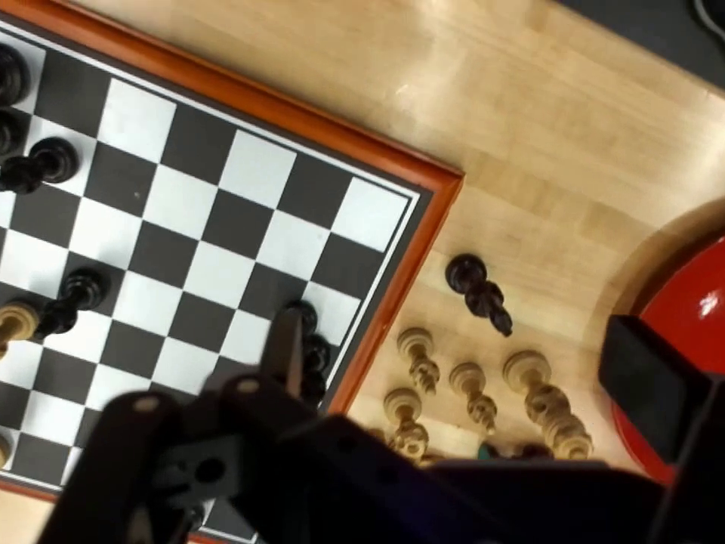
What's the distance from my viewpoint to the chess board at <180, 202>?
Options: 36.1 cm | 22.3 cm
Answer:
36.1 cm
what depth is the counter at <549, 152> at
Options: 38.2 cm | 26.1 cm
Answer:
38.2 cm
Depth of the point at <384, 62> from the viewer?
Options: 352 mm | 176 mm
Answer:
352 mm
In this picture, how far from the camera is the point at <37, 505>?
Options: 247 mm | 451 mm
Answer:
451 mm
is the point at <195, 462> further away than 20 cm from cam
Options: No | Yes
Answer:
No
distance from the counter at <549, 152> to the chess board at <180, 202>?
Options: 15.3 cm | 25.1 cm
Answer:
25.1 cm
